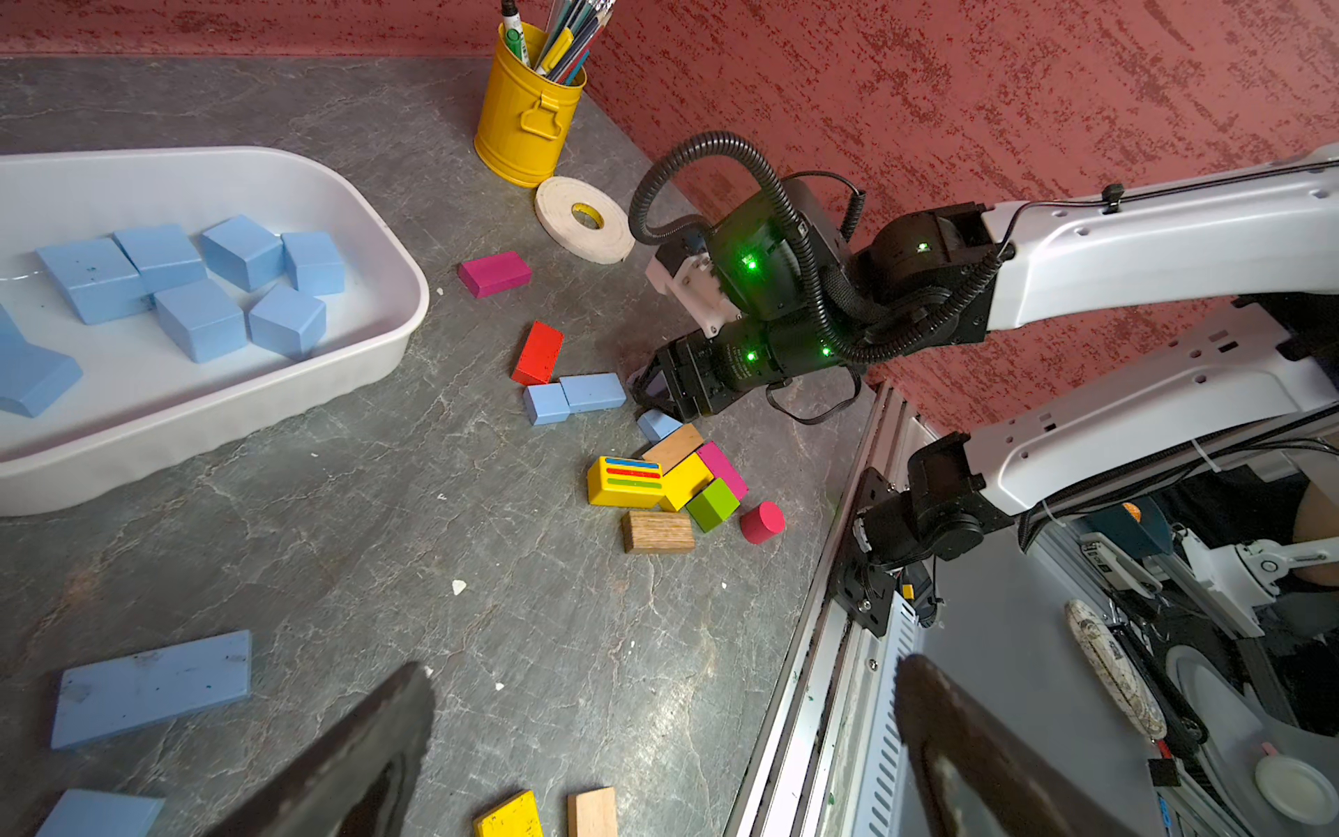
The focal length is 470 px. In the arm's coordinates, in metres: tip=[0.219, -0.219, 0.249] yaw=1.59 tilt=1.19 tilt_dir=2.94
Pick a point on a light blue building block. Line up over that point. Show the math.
Light blue building block: at (118, 695)
Going straight down, the gripper lands at: (458, 761)
Gap right in the image ≈ -0.150 m
Gap up in the image ≈ 0.017 m
Image right, in the arm's axes = (cos(yaw), sin(yaw)) = (cos(1.59), sin(1.59)) = (-0.019, 1.000)
Image up, in the arm's axes = (-sin(yaw), cos(yaw)) = (-1.000, -0.019)
Move = gap right · image right + gap up · image up = -0.150 · (-0.019, 1.000) + 0.017 · (-1.000, -0.019) = (-0.014, -0.150) m
New position = tip + move = (0.219, -0.219) + (-0.014, -0.150) = (0.205, -0.369) m
Length of the move = √((-0.014)² + (-0.150)²) = 0.151 m
Lined up to begin with (within 0.02 m)? 0.151 ≥ 0.02, so no
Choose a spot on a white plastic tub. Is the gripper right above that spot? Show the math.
White plastic tub: at (141, 184)
Going straight down, the gripper lands at: (458, 761)
Gap right in the image ≈ -0.257 m
Gap up in the image ≈ 0.256 m
Image right, in the arm's axes = (cos(yaw), sin(yaw)) = (cos(1.59), sin(1.59)) = (-0.019, 1.000)
Image up, in the arm's axes = (-sin(yaw), cos(yaw)) = (-1.000, -0.019)
Move = gap right · image right + gap up · image up = -0.257 · (-0.019, 1.000) + 0.256 · (-1.000, -0.019) = (-0.251, -0.262) m
New position = tip + move = (0.219, -0.219) + (-0.251, -0.262) = (-0.032, -0.481) m
Length of the move = √((-0.251)² + (-0.262)²) = 0.363 m
Lined up (within 0.02 m)? 0.363 ≥ 0.02, so no
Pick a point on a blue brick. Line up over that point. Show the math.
Blue brick: at (164, 257)
Going straight down, the gripper lands at: (458, 761)
Gap right in the image ≈ -0.236 m
Gap up in the image ≈ 0.228 m
Image right, in the arm's axes = (cos(yaw), sin(yaw)) = (cos(1.59), sin(1.59)) = (-0.019, 1.000)
Image up, in the arm's axes = (-sin(yaw), cos(yaw)) = (-1.000, -0.019)
Move = gap right · image right + gap up · image up = -0.236 · (-0.019, 1.000) + 0.228 · (-1.000, -0.019) = (-0.224, -0.240) m
New position = tip + move = (0.219, -0.219) + (-0.224, -0.240) = (-0.005, -0.459) m
Length of the move = √((-0.224)² + (-0.240)²) = 0.328 m
Lined up to begin with (within 0.02 m)? 0.328 ≥ 0.02, so no
